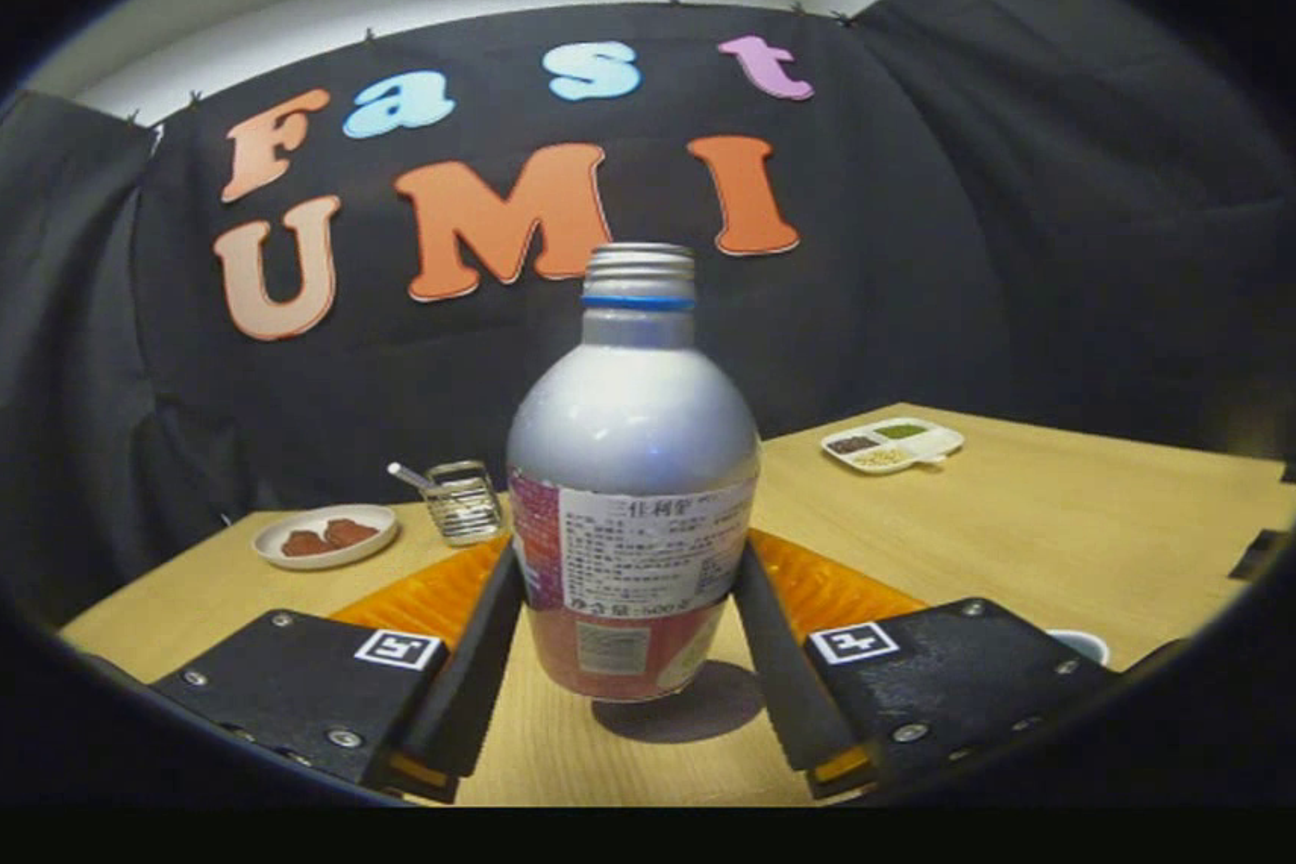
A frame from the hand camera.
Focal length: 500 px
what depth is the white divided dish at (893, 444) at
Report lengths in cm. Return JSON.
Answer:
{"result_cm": 59.9}
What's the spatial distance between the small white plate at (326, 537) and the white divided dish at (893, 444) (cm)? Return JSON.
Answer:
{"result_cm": 82.2}
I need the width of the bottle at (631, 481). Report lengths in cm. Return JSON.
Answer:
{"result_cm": 6.1}
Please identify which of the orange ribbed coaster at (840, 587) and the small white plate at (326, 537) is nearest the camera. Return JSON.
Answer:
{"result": "orange ribbed coaster"}
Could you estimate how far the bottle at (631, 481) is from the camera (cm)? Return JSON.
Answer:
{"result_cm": 10.3}
